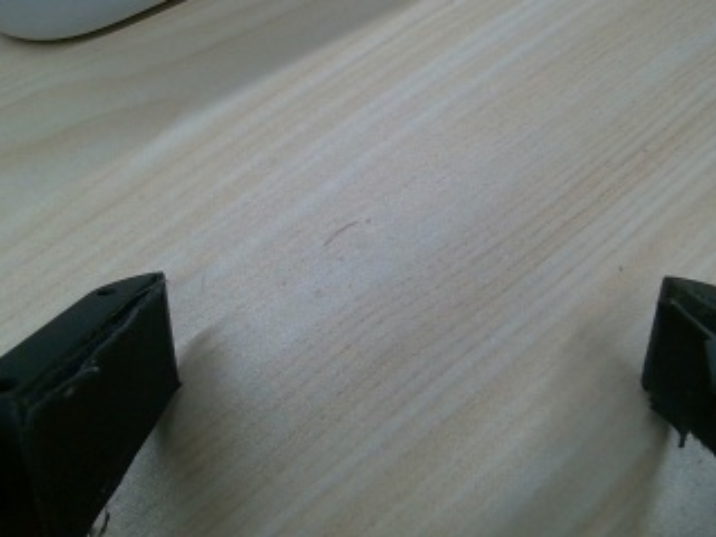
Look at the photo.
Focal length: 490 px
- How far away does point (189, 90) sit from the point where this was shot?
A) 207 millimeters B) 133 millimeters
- B
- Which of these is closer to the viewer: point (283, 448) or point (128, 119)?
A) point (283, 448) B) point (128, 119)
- A
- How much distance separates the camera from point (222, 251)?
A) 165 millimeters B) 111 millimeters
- B
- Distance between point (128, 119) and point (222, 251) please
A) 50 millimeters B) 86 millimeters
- A
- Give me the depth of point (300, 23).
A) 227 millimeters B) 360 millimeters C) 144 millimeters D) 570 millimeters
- C
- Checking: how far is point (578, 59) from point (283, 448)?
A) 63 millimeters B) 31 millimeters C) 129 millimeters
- C
